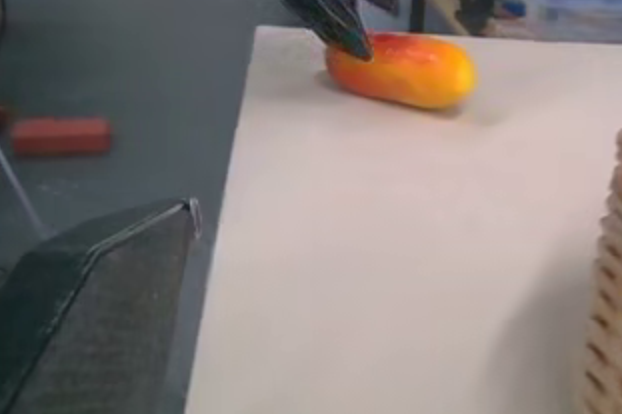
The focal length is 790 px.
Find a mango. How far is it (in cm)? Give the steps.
Position in the image: (423, 71)
Endpoints: (326, 52), (475, 82)
Apparent size = sqrt((475 - 326)**2 + (82 - 52)**2) = 152 px
Physical size ~ 9.5 cm
Depth = focal length * physical size / apparent size = 790 * 9.5 / 152 = 49.4 cm
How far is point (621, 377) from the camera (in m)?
0.203
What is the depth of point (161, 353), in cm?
8.7
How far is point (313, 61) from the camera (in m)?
0.565
